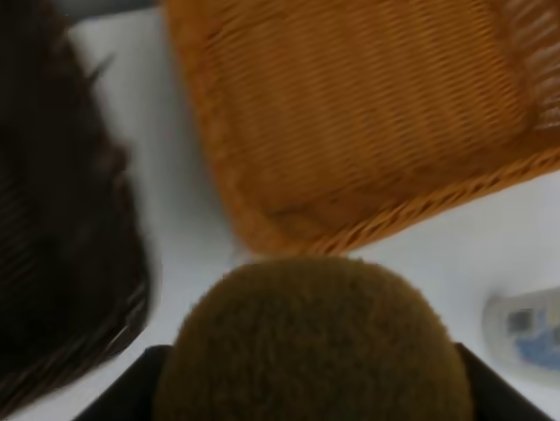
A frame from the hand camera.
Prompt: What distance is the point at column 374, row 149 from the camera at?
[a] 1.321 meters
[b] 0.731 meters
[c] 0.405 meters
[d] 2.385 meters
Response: [c]

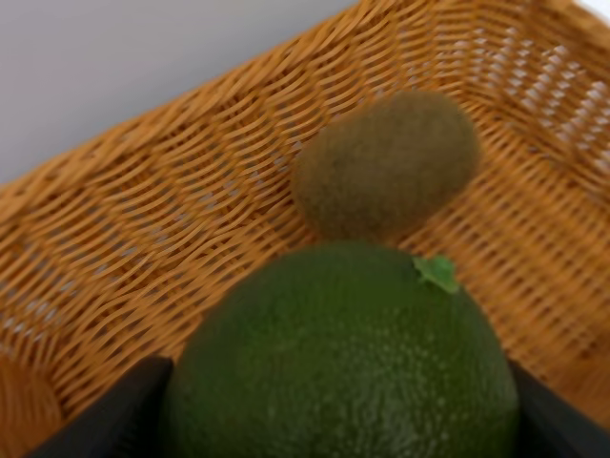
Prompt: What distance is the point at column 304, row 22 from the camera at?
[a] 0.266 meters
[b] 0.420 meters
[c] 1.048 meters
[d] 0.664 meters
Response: [a]

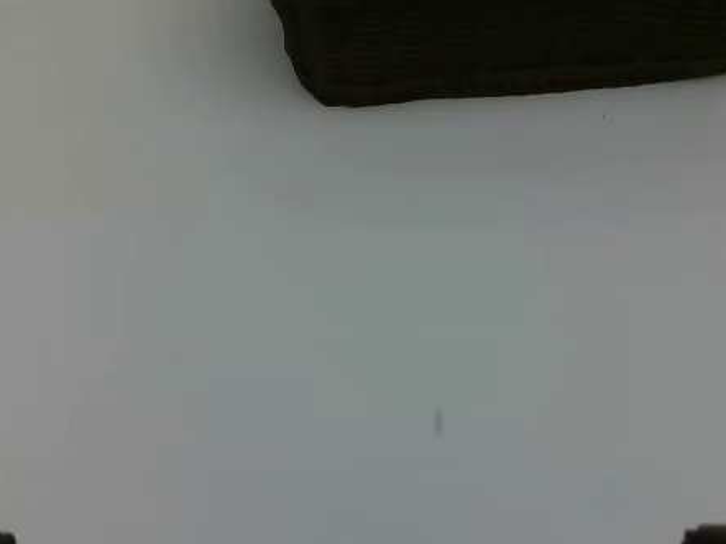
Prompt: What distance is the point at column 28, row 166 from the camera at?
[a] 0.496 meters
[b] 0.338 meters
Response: [a]

